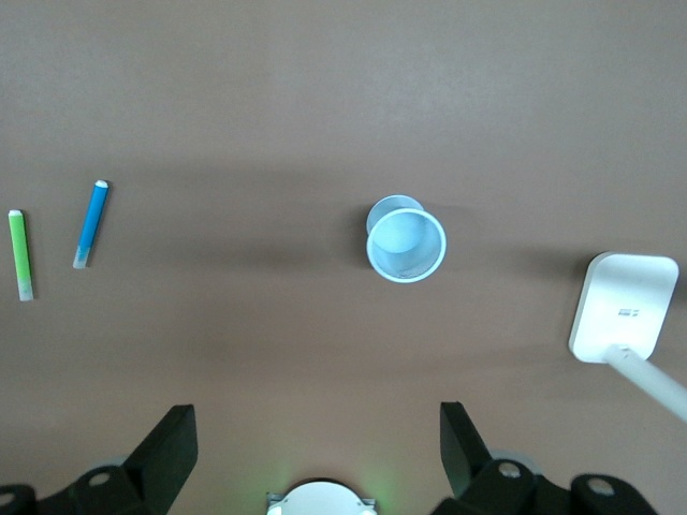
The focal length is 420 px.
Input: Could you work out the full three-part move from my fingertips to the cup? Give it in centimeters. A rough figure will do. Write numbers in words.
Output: right: ten centimetres; up: four centimetres; forward: forty-one centimetres
